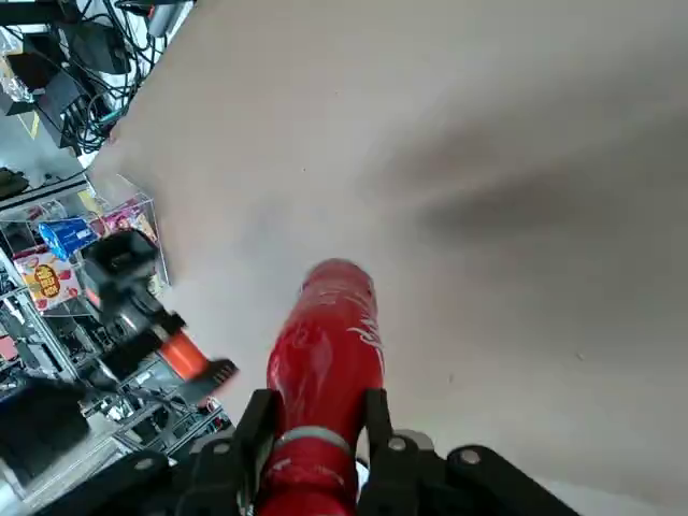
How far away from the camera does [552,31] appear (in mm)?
360

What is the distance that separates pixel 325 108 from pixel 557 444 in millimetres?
553

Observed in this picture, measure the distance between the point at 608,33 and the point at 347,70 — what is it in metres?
0.277

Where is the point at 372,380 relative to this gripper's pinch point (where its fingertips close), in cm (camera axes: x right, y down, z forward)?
(1.9, -0.9, 0.1)

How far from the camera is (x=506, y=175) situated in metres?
0.442

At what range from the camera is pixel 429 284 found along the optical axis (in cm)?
57.8

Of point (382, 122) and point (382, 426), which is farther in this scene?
point (382, 122)

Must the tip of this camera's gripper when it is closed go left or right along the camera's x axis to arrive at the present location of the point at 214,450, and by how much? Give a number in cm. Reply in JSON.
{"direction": "left", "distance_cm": 2.5}

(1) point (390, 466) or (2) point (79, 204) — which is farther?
(2) point (79, 204)

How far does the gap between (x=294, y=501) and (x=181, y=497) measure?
0.029m

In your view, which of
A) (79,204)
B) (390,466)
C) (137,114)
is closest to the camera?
(390,466)

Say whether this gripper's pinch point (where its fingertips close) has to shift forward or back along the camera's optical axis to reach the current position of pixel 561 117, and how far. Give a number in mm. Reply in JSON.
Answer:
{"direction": "forward", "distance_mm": 229}

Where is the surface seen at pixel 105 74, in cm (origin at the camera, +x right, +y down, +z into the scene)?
(-50.3, -38.9, 86.7)

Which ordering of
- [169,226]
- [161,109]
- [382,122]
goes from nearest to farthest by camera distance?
[382,122] < [161,109] < [169,226]

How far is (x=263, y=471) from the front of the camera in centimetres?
11.9

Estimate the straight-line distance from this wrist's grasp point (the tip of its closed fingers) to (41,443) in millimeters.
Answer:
315

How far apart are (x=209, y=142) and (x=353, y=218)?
0.340m

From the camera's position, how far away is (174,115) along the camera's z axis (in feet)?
2.613

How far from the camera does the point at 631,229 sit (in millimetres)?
390

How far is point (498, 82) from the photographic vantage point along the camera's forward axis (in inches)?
15.97

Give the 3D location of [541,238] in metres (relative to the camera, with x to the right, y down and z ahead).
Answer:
(0.212, -0.024, 0.449)

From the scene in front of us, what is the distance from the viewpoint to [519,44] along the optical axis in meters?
0.380

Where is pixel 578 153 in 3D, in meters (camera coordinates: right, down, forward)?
(0.220, -0.101, 0.389)

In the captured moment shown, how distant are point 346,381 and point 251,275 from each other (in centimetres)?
75.9

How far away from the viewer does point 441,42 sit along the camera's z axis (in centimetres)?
42.3

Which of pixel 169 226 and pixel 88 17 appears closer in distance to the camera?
pixel 88 17

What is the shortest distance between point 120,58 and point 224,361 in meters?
0.691
